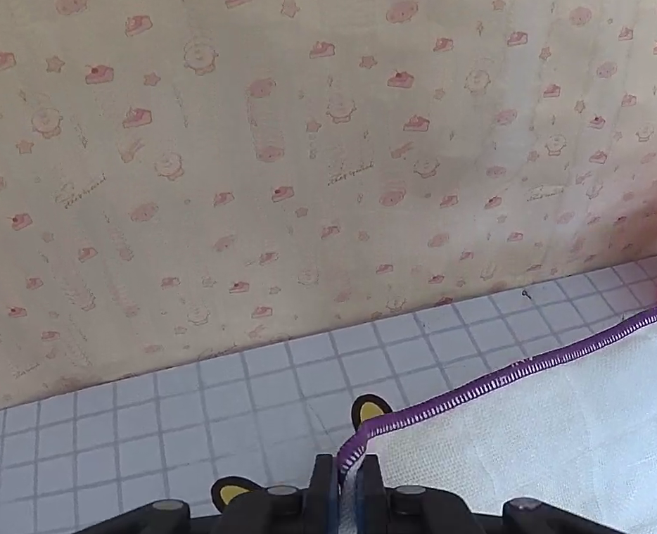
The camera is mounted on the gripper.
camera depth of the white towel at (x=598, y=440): 17.2 cm
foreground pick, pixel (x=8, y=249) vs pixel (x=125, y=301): pixel (x=8, y=249)
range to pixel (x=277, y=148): 20.9 cm
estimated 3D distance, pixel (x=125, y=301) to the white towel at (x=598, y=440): 21.7 cm
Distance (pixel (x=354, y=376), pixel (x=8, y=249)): 18.2 cm
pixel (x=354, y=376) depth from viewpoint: 26.9 cm
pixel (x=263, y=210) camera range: 22.9 cm
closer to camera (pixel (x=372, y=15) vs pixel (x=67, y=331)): pixel (x=372, y=15)
